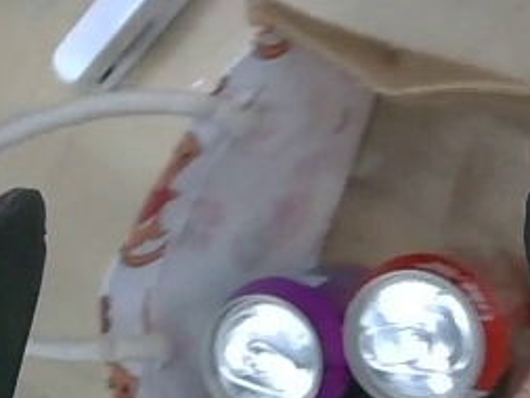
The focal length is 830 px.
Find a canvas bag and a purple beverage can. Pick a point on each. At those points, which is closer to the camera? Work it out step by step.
Canvas bag: at (376, 151), depth ≈ 45.2 cm
Purple beverage can: at (273, 361), depth ≈ 34.0 cm
Compare the depths: 34.0 < 45.2
Closer: purple beverage can
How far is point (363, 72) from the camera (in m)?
0.299
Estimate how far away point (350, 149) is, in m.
0.445
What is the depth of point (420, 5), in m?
0.450
